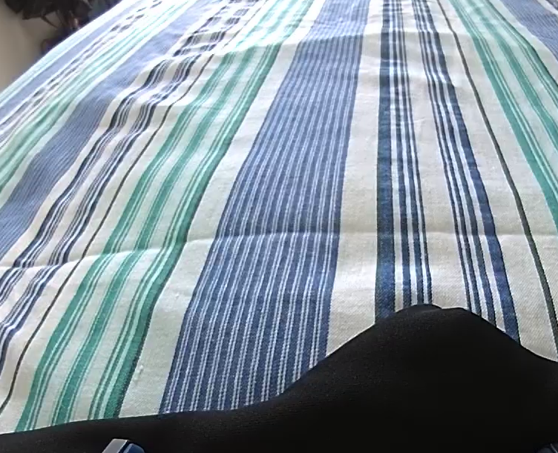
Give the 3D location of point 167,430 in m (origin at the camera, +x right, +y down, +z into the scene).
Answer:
(-0.032, 0.053, 0.112)

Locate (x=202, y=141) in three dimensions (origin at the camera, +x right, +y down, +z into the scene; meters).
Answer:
(-0.047, -0.052, 0.273)

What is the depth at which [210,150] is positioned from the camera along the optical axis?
26.0cm

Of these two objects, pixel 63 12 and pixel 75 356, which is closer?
pixel 75 356

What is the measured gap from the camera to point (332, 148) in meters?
0.231

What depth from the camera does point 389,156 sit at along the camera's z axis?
216 mm

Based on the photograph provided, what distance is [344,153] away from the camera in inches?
8.83

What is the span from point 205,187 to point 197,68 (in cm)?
19.0

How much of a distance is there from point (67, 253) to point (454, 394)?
0.203m

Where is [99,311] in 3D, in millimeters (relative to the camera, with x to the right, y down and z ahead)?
(-75, 32, 179)

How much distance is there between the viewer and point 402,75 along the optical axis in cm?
28.9

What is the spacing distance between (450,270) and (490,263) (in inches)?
0.62

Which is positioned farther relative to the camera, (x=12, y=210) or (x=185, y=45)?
(x=185, y=45)

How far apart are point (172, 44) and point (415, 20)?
249 millimetres

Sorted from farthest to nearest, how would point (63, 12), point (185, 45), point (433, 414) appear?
point (63, 12) → point (185, 45) → point (433, 414)

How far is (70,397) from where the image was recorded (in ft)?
0.482

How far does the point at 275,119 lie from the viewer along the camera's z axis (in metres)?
0.270

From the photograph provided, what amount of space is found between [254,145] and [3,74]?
2235mm

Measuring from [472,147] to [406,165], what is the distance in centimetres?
3.8

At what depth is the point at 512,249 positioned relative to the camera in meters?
0.155

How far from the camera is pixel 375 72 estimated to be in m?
0.299

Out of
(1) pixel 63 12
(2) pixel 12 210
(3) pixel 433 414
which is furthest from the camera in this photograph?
(1) pixel 63 12

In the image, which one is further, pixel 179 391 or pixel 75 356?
pixel 75 356
